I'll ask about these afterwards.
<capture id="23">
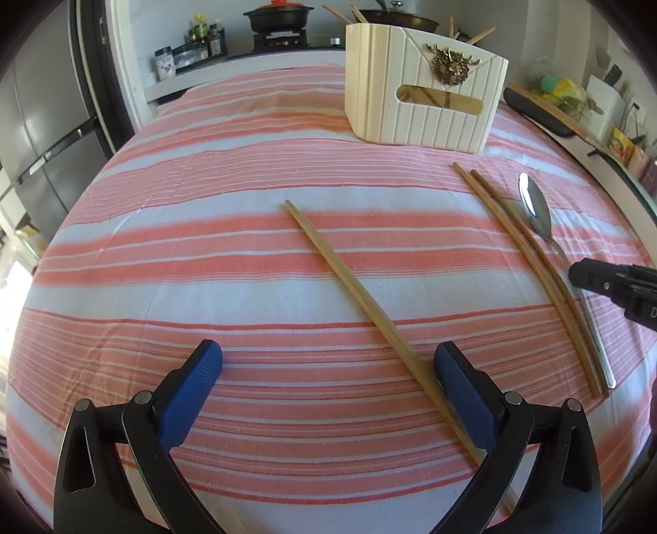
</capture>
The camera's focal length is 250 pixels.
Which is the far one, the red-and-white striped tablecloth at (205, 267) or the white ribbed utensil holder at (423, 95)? The white ribbed utensil holder.
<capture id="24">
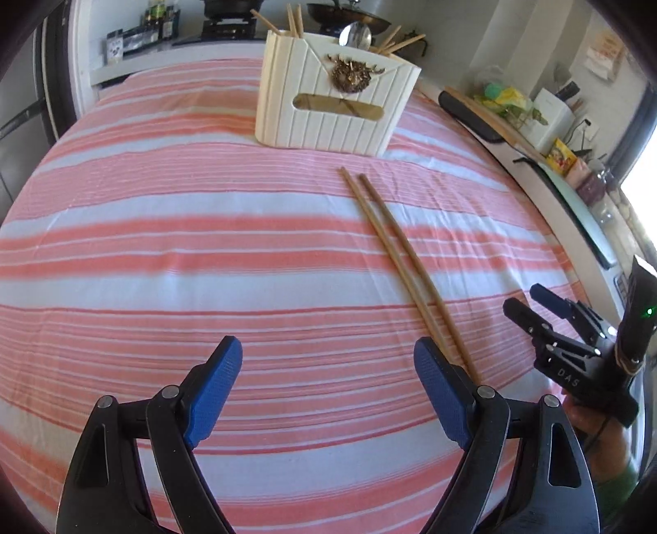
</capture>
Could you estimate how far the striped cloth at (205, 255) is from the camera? ~15.9 centimeters.
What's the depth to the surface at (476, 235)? ~24.9 centimeters.
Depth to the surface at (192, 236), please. ~16.4 centimeters.
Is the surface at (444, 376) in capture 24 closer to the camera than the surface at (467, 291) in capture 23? Yes.
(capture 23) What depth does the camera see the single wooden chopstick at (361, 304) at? ~12.4 centimeters.
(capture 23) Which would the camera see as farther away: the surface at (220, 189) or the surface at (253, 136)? The surface at (253, 136).
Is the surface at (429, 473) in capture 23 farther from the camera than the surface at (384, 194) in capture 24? No.
